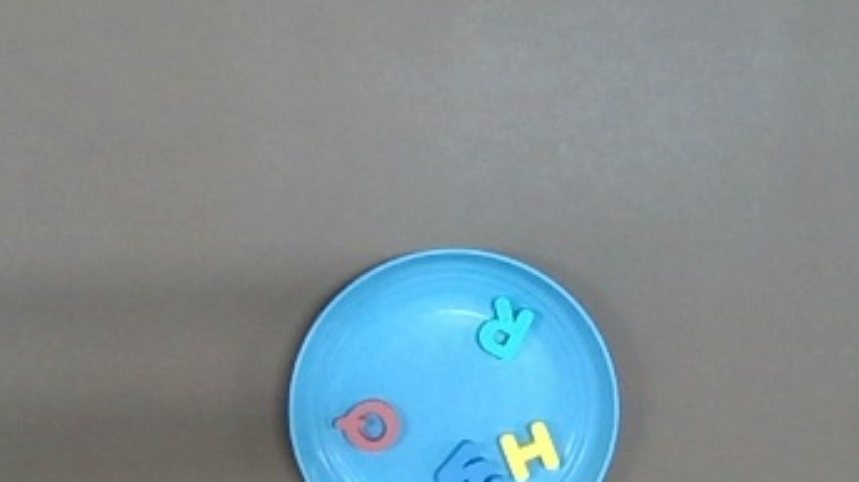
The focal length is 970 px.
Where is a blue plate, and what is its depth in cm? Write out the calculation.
Pixel: (455, 385)
Endpoints: (290, 410), (618, 410)
Span in pixels = 618 − 290 = 328 px
Real span ≈ 19.6 cm
Distance = focal length × real span ÷ span in pixels = 970 × 19.6 ÷ 328 = 58.0 cm
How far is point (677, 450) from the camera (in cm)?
60.2
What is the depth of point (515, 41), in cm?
57.9
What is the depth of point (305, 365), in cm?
58.0
